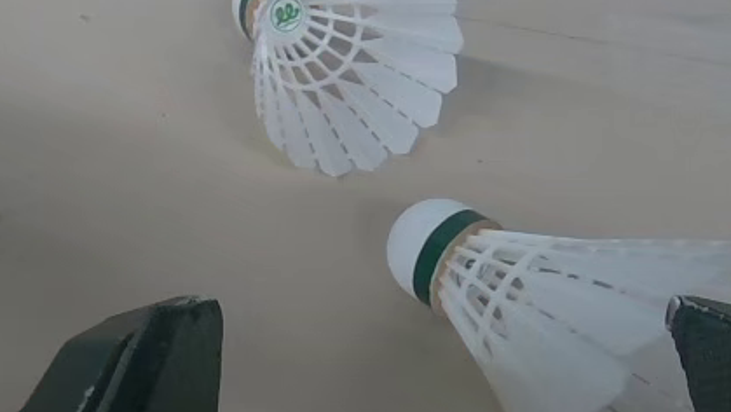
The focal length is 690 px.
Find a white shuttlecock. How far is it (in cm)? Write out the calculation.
Location: (356, 39)
Endpoints: (256, 82), (459, 32)
Size in the image = √((459 - 256)² + (82 - 32)²) = 209 px
Actual size ≈ 6.2 cm
Distance from the camera = focal length · actual size / size in the image = 690 · 6.2 / 209 = 20.5 cm
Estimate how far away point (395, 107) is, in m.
0.200
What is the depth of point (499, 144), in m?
0.210
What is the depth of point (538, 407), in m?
0.121
